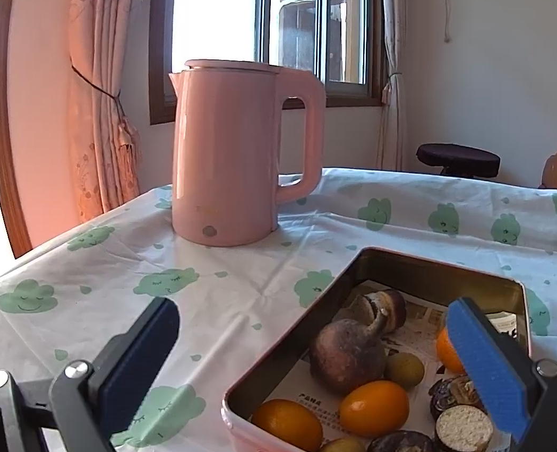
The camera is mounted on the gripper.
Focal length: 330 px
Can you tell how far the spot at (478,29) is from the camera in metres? Its depth is about 1.78 metres.
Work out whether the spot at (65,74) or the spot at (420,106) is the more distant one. The spot at (420,106) is further away.
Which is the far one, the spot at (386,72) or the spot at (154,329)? Farther: the spot at (386,72)
